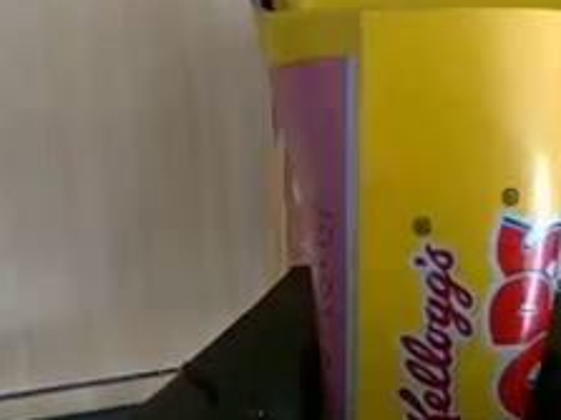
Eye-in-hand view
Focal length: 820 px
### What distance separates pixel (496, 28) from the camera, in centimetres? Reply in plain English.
Along the camera's viewing axis, pixel (496, 28) is 6.8cm out.

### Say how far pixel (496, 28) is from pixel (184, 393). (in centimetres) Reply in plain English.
Taking depth into account, pixel (496, 28) and pixel (184, 393) are 4.1cm apart.

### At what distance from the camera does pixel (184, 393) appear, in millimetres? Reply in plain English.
The camera is separated from pixel (184, 393) by 71mm.

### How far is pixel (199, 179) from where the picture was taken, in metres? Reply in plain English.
The distance between the lens and pixel (199, 179) is 0.199m.

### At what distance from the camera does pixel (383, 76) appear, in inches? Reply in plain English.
Relative to the camera, pixel (383, 76) sits at a depth of 2.7in.

